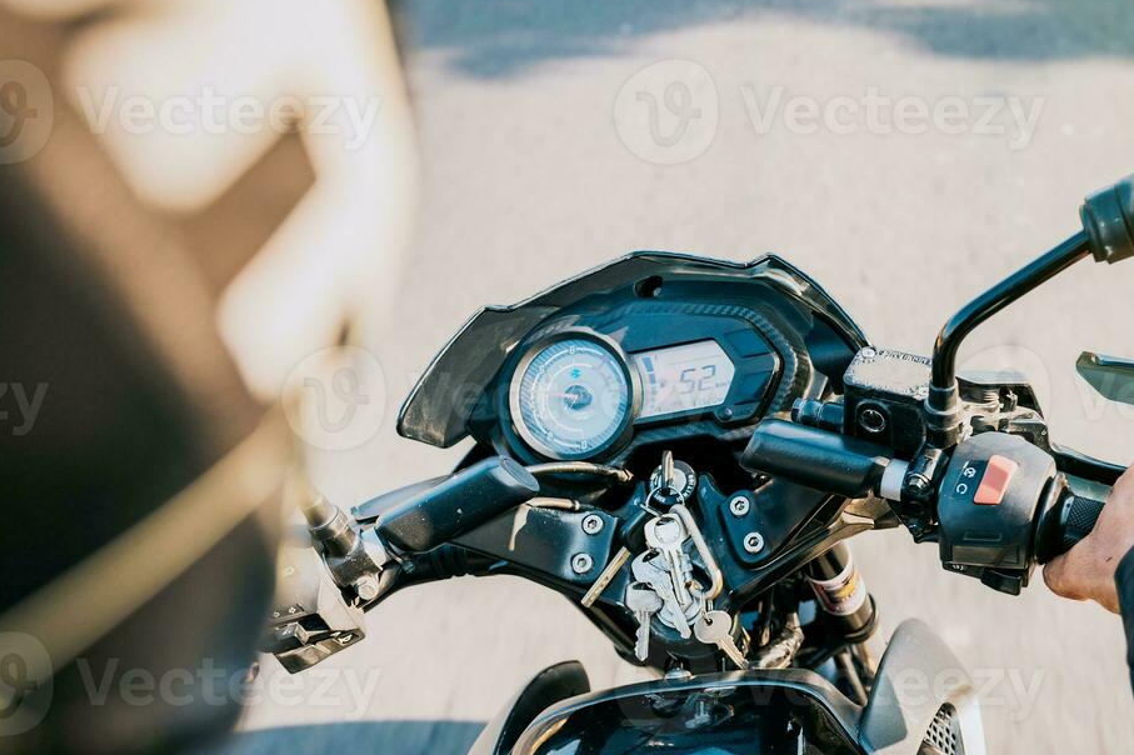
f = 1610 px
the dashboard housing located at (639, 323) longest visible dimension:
253 mm
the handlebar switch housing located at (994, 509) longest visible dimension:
72 mm
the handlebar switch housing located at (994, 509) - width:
50 mm
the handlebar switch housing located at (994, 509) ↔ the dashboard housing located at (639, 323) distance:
265 mm
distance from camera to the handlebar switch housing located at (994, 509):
760 mm
